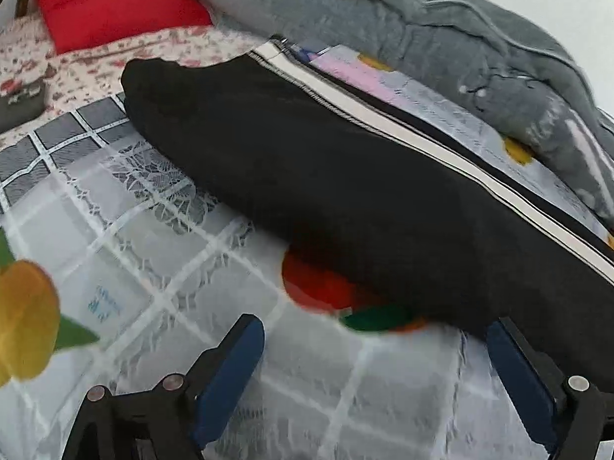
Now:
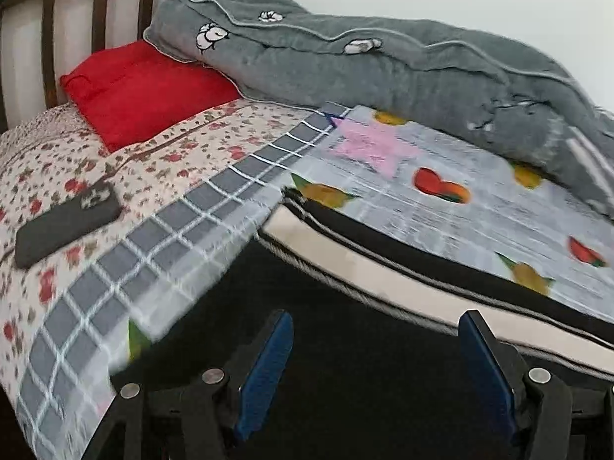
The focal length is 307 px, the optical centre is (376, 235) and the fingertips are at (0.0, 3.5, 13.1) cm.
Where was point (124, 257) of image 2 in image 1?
[24, 153]
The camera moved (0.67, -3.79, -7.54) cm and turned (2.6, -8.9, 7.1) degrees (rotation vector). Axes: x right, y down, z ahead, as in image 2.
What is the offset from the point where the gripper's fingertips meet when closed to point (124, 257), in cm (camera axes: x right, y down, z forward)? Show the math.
In image 1: (24, 153)
Lens distortion: too large to triangulate
Estimated depth: about 19.0 cm
Right of the camera: about -20.9 cm
Down from the camera: about 1.8 cm
From the fingertips = (right, down, depth) - fingertips = (-20.9, 1.8, 19.0) - (0.0, 3.5, 13.1) = (-20.9, -1.7, 5.9) cm
Between the fingers? no
